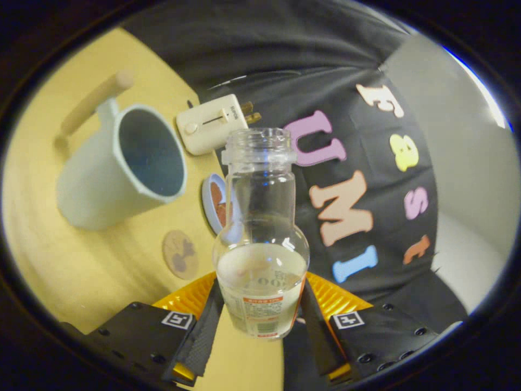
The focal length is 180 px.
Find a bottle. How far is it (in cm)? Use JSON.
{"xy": [261, 246], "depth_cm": 9.5}
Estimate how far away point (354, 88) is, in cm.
86.9
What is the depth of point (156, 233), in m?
0.19
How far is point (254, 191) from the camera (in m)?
0.09
